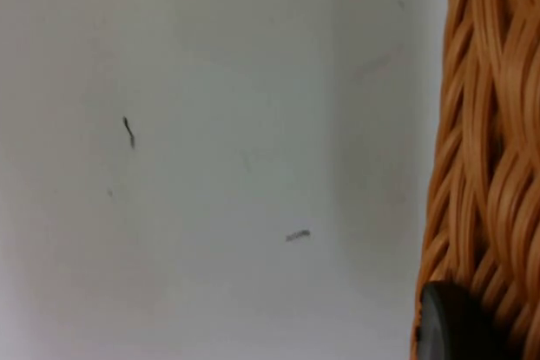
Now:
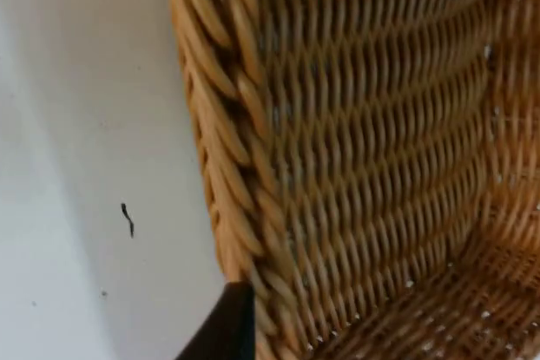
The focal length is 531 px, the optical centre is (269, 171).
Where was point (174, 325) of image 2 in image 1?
[166, 228]
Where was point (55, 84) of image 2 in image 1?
[80, 15]
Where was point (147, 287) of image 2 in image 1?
[145, 189]
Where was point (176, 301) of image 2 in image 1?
[169, 207]
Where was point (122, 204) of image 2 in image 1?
[124, 118]
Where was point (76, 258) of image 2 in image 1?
[90, 154]
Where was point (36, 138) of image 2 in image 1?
[65, 54]
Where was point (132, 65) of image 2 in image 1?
[137, 6]
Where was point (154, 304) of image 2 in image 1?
[151, 205]
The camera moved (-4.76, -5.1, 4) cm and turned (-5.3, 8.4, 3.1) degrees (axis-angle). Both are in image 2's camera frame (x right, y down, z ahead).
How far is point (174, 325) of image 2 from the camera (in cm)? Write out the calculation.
Same point in image 1: (166, 228)
Lens distortion: small
Corrected for the turn = (166, 228) rotated by (5.3, -8.4, -3.1) degrees = (85, 188)
Disparity in y = 188 - 325 = -137 px
Pixels from centre = 188 - 171 = 17 px
Depth = (focal length * move down - pixels from centre * move ahead) / disparity = (531 * (-5.1) - 17 * 4) / (-137) = (-2708.1 - 68) / (-137) = -2776.1 / (-137) = 20.3 cm
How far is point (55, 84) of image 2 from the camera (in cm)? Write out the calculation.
Same point in image 1: (80, 15)
Lens distortion: small
Corrected for the turn = (80, 15) rotated by (5.3, -8.4, -3.1) degrees = (-32, -39)
Disparity in y = -39 - 84 = -123 px
Pixels from centre = -39 - 171 = -210 px
Depth = (focal length * move down - pixels from centre * move ahead) / disparity = (531 * (-5.1) - (-210) * 4) / (-123) = (-2708.1 - (-840)) / (-123) = -1868.1 / (-123) = 15.2 cm
